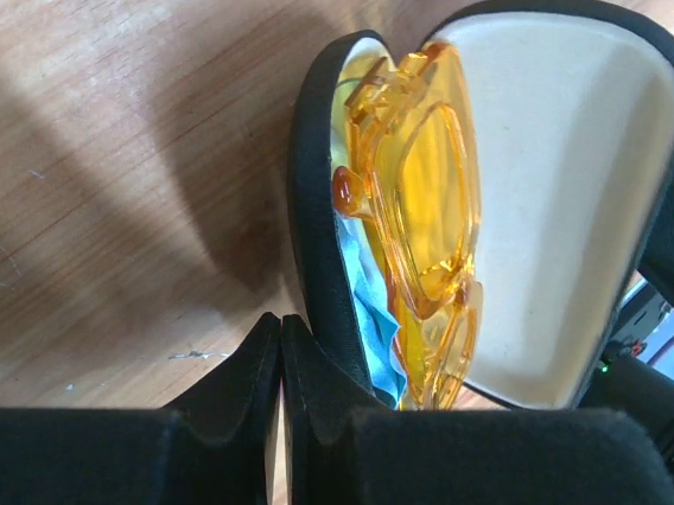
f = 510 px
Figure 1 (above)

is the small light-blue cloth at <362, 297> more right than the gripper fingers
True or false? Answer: true
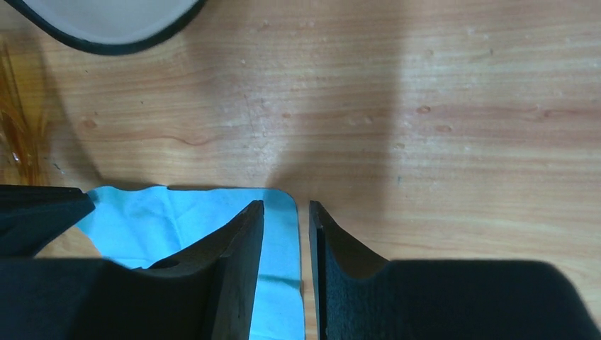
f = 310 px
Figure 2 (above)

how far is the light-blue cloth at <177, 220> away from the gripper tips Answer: roughly 6.8 cm
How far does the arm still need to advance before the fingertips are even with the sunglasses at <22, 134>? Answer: Close to 3.8 cm.
